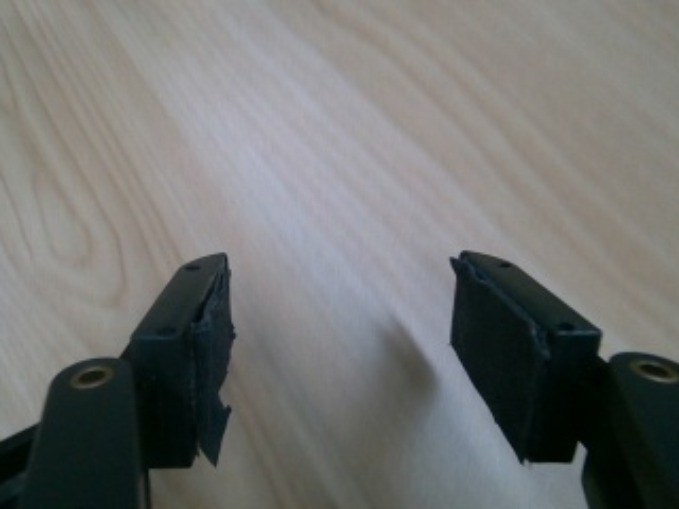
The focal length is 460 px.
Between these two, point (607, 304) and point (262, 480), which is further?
point (607, 304)

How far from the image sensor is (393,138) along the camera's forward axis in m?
0.149

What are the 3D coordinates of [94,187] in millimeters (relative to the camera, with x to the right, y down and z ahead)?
(-68, -18, 122)

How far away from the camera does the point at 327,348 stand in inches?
4.61

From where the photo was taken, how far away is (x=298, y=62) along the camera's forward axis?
0.155 m

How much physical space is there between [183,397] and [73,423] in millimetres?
16

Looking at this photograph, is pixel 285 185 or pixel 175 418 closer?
pixel 175 418

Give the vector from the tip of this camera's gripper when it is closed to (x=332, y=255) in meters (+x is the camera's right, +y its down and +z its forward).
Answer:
(-0.002, -0.006, 0.015)

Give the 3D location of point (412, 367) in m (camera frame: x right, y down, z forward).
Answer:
(0.018, 0.029, 0.120)

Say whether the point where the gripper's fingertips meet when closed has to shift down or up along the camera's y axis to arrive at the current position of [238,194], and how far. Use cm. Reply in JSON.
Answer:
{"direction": "up", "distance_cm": 2.4}

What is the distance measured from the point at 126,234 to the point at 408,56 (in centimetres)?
11.5

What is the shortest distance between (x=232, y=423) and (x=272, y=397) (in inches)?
0.43

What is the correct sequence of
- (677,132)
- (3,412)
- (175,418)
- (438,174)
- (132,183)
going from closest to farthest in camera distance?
(175,418)
(3,412)
(132,183)
(438,174)
(677,132)

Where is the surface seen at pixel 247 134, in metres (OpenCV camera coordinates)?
(-0.028, -0.037, 0.139)

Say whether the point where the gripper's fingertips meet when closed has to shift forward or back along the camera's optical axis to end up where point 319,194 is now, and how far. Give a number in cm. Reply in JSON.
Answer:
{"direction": "forward", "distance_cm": 2.3}

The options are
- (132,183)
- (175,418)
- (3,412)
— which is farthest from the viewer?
(132,183)

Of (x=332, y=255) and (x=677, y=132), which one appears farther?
(x=677, y=132)

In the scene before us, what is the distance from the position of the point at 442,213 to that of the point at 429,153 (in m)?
0.022

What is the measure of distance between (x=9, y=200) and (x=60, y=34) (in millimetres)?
62

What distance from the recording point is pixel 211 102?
0.464 feet

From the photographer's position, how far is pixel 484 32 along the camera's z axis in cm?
18.2

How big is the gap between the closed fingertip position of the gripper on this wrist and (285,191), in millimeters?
36

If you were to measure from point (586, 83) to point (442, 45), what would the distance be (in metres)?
0.057

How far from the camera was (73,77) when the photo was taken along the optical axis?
0.136 metres

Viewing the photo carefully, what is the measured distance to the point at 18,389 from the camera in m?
0.099

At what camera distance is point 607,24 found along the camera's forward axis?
0.199 m

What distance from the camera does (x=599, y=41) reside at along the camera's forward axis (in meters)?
0.193
